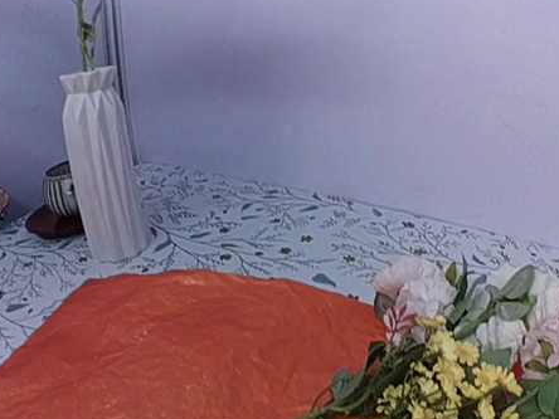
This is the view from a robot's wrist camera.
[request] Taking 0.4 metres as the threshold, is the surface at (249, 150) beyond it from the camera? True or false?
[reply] true
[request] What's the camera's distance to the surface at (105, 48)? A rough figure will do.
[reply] Around 0.83 metres.
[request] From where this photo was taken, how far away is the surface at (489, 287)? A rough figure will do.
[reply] The camera is 0.32 metres from the surface at (489, 287).
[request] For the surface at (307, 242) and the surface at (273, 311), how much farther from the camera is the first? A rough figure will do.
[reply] My estimate is 0.17 metres.
